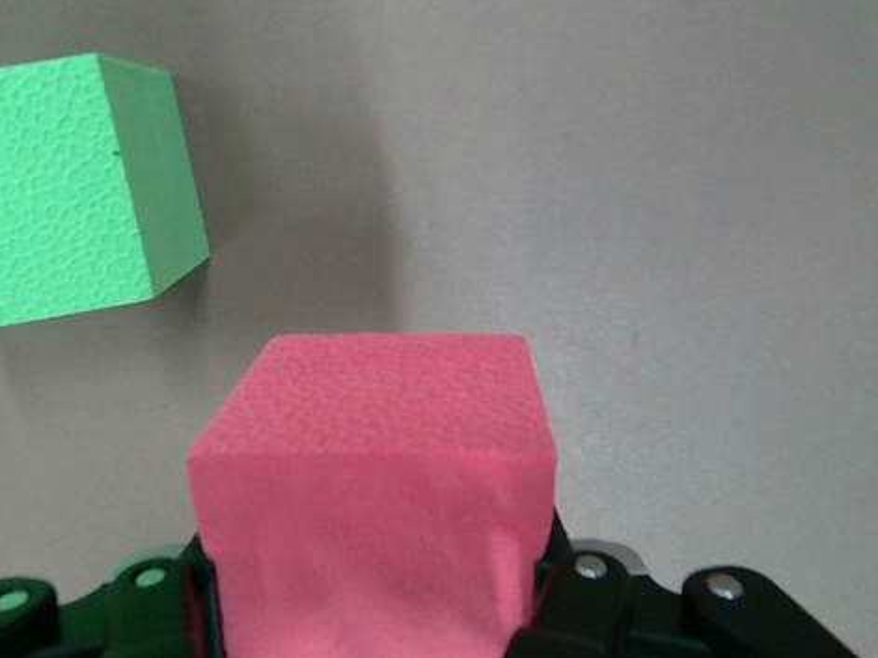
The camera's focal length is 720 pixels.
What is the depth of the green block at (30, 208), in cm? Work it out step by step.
Real size ≈ 6.0 cm
Opposite edges: (5, 68), (50, 317)
Size in pixels = √((50 − 5)² + (317 − 68)²) = 253 px
Depth = focal length × real size / size in pixels = 720 × 6.0 / 253 = 17.1 cm
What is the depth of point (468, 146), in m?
0.241
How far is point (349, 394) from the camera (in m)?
0.141
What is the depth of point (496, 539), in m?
0.118
